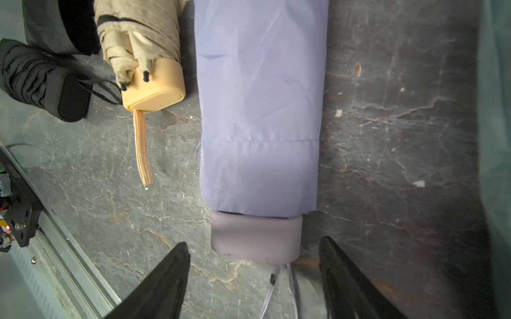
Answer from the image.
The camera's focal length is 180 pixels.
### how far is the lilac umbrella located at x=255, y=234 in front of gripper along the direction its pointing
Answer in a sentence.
The forward offset of the lilac umbrella located at x=255, y=234 from the gripper's fingertips along the approach axis is 0.9 centimeters.

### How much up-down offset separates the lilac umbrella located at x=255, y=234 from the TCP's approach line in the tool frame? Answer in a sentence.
The TCP, moving up or down in the tool frame to center on the lilac umbrella located at x=255, y=234, needs to go 0.6 centimeters up.

